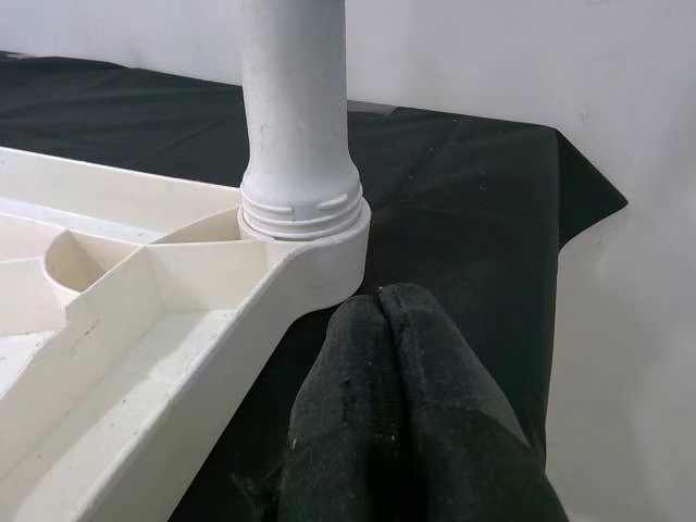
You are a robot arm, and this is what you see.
Query: Compute the depth of the point at (17,195) in camera coordinates. In centimeters, please. Just the number.
Result: 29.3
Query: what's the real distance the point at (197,294) to the point at (17,195)
In centimeters, please. Just the number.
Result: 17.7
Query: How much distance separates the camera from the point at (369,345) (centimeters)? Just the number.
Result: 7.0
Query: Between the point at (223,216) and the point at (369,345), how far is it (centimeters)? Just the number.
Result: 18.3
